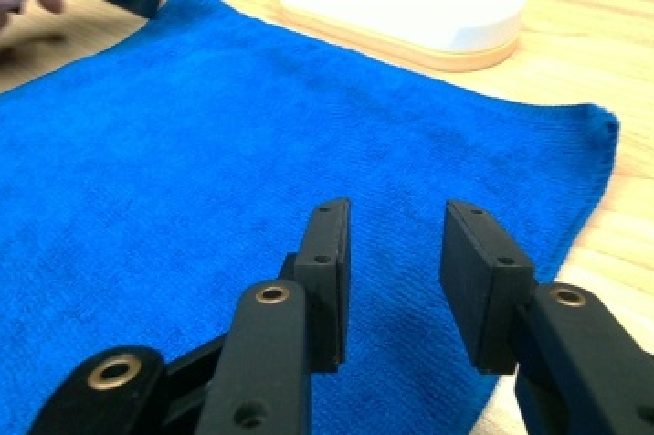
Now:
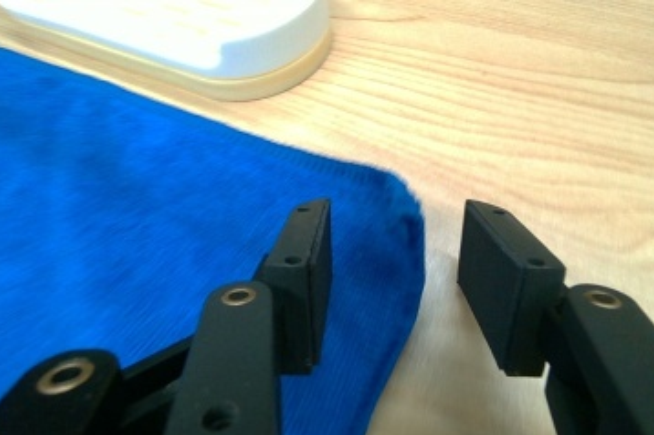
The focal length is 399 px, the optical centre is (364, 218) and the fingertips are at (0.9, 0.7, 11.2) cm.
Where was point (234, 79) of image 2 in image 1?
[453, 53]
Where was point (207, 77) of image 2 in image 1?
[431, 50]
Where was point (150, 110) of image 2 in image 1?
[386, 68]
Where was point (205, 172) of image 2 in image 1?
[433, 106]
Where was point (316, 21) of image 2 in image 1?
[518, 22]
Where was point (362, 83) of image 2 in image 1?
[543, 69]
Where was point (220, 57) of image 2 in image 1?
[454, 36]
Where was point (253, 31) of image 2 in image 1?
[480, 21]
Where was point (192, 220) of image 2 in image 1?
[427, 130]
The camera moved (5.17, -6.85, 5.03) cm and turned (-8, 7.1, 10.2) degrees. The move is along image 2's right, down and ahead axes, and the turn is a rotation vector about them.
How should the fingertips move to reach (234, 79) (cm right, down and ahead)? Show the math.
Match in image 1: (453, 53)
Lens distortion: small
With the camera's turn undone = (453, 53) rotated by (8, -7.1, -10.2) degrees = (370, -23)
Disparity in x = 370 - 234 = 136 px
Pixels from centre = 370 - 364 = 6 px
Depth = (focal length × move right - pixels from centre × move ahead) / disparity = (399 × 5.17 - 6 × 5.03) / 136 = (2062.83 - 30.18) / 136 = 2032.65 / 136 = 14.9 cm
Right of the camera = (x - centre x) × depth / focal length = (234 - 364) × 14.9 / 399 = -4.9 cm
Down from the camera = (y - centre y) × depth / focal length = (79 - 218) × 14.9 / 399 = -5.2 cm
Offset = (right, down, depth) - fingertips = (-4.9, -5.2, 14.9) - (0.9, 0.7, 11.2) = (-5.8, -5.9, 3.7) cm
Between the fingers? no
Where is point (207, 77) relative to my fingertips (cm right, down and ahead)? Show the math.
Match in image 1: (431, 50)
Lens distortion: small
With the camera's turn undone = (431, 50) rotated by (8, -7.1, -10.2) degrees = (346, -24)
Disparity in x = 346 - 207 = 139 px
Pixels from centre = 346 - 364 = -18 px
Depth = (focal length × move right - pixels from centre × move ahead) / disparity = (399 × 5.17 - (-18) × 5.03) / 139 = (2062.83 - (-90.54)) / 139 = 2153.37 / 139 = 15.5 cm
Right of the camera = (x - centre x) × depth / focal length = (207 - 364) × 15.5 / 399 = -6.1 cm
Down from the camera = (y - centre y) × depth / focal length = (77 - 218) × 15.5 / 399 = -5.5 cm
Offset = (right, down, depth) - fingertips = (-6.1, -5.5, 15.5) - (0.9, 0.7, 11.2) = (-7.0, -6.2, 4.3) cm
Between the fingers? no
